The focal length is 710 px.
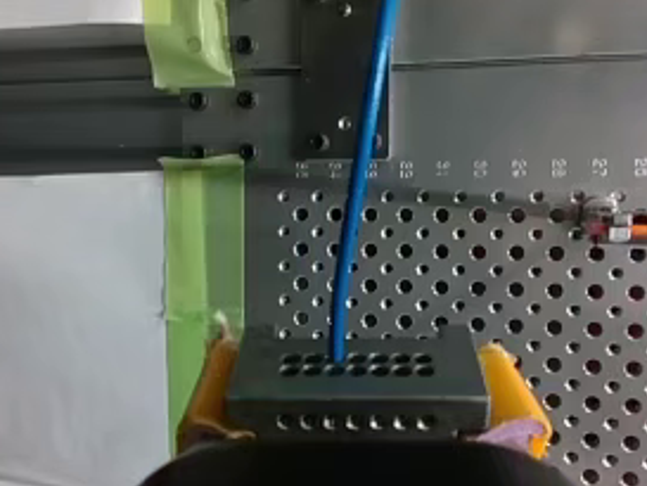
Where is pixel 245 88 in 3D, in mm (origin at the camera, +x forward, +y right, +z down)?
(411, -44, -88)

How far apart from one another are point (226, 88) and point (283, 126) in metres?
0.040

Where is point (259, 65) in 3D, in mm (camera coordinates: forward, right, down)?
(408, -36, -100)

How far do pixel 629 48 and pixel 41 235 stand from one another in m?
0.355

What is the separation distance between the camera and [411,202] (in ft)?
1.287

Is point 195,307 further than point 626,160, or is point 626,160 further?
point 195,307

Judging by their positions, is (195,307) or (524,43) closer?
(524,43)

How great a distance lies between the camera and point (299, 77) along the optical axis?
40.2 cm

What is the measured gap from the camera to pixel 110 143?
440mm

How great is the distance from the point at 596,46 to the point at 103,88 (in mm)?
281

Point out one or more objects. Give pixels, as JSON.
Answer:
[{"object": "blue cable", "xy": [356, 219]}, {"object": "dark connector", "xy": [359, 389]}]

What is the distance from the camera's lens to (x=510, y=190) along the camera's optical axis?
379 mm

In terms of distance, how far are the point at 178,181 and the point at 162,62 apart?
0.224 feet

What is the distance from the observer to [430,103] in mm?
386

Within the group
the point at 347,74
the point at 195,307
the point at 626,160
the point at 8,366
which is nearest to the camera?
the point at 626,160

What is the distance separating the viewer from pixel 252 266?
1.368ft

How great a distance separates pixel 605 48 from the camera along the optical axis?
36.3cm

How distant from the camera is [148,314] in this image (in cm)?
43.6
